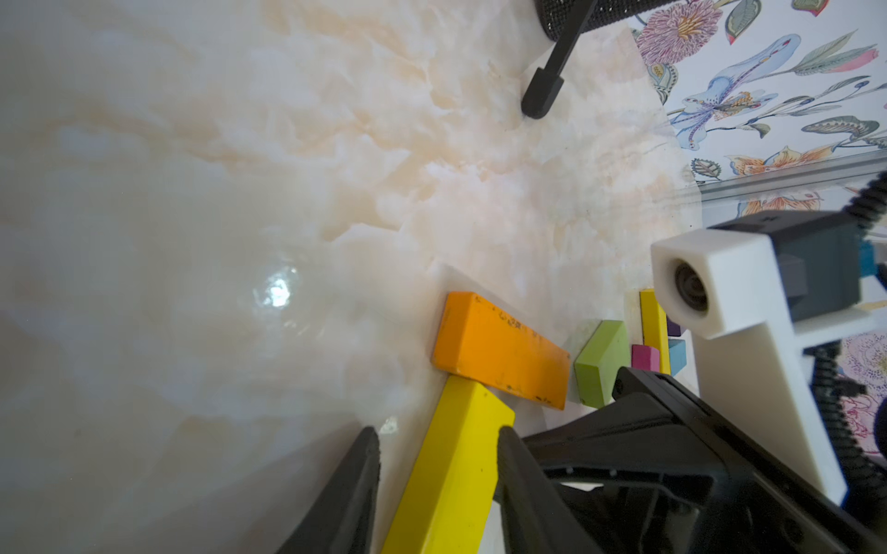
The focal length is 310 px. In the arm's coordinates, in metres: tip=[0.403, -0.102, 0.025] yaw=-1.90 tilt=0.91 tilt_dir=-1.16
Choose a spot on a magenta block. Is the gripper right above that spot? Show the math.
Magenta block: at (645, 354)
Going straight down, the gripper lands at: (407, 430)
Gap right in the image ~ 0.259 m
Gap up in the image ~ -0.002 m
Image right, in the arm's axes = (cos(yaw), sin(yaw)) = (cos(-1.90), sin(-1.90)) = (-0.323, -0.946)
Image up, in the arm's axes = (-sin(yaw), cos(yaw)) = (0.946, -0.323)
Move = gap right * image right + gap up * image up = 0.259 * (-0.323, -0.946) + (-0.002) * (0.946, -0.323) = (-0.086, -0.244) m
Target = tip + move = (0.403, -0.102) + (-0.086, -0.244) = (0.317, -0.346) m
Distance to move = sqrt((-0.086)**2 + (-0.244)**2) = 0.259 m
Lined up (within 0.02 m)? 0.259 >= 0.02, so no
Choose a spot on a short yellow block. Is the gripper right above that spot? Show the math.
Short yellow block: at (441, 514)
Going straight down, the gripper lands at: (407, 430)
Gap right in the image ~ 0.003 m
Gap up in the image ~ -0.021 m
Image right, in the arm's axes = (cos(yaw), sin(yaw)) = (cos(-1.90), sin(-1.90)) = (-0.323, -0.946)
Image up, in the arm's axes = (-sin(yaw), cos(yaw)) = (0.946, -0.323)
Move = gap right * image right + gap up * image up = 0.003 * (-0.323, -0.946) + (-0.021) * (0.946, -0.323) = (-0.021, 0.004) m
Target = tip + move = (0.403, -0.102) + (-0.021, 0.004) = (0.382, -0.098) m
Distance to move = sqrt((-0.021)**2 + 0.004**2) = 0.021 m
Lined up (within 0.02 m)? 0.021 >= 0.02, so no
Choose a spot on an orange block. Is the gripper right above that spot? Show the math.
Orange block: at (488, 349)
Going straight down, the gripper lands at: (407, 430)
Gap right in the image ~ 0.029 m
Gap up in the image ~ 0.025 m
Image right, in the arm's axes = (cos(yaw), sin(yaw)) = (cos(-1.90), sin(-1.90)) = (-0.323, -0.946)
Image up, in the arm's axes = (-sin(yaw), cos(yaw)) = (0.946, -0.323)
Move = gap right * image right + gap up * image up = 0.029 * (-0.323, -0.946) + 0.025 * (0.946, -0.323) = (0.014, -0.036) m
Target = tip + move = (0.403, -0.102) + (0.014, -0.036) = (0.417, -0.138) m
Distance to move = sqrt(0.014**2 + (-0.036)**2) = 0.039 m
Lined up (within 0.02 m)? 0.039 >= 0.02, so no
